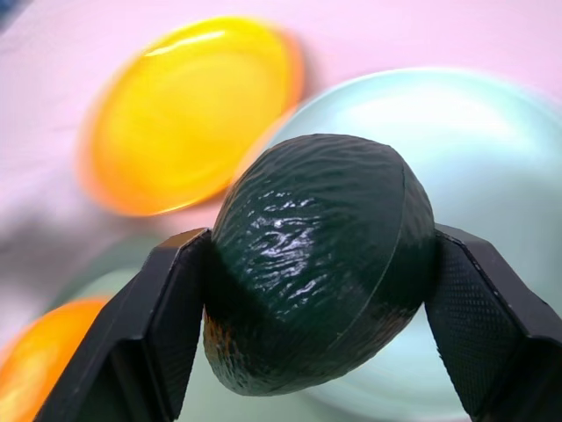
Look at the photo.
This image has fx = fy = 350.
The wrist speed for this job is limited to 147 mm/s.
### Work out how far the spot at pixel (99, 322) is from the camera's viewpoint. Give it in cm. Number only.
6.1

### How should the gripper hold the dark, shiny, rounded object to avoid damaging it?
Gently, without squeezing hard

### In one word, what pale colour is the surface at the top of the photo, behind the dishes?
Pink

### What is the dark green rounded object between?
It is between the two black gripper fingers.

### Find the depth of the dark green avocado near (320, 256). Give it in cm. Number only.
7.2

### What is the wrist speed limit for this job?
The wrist speed limit is 147 mm/s.

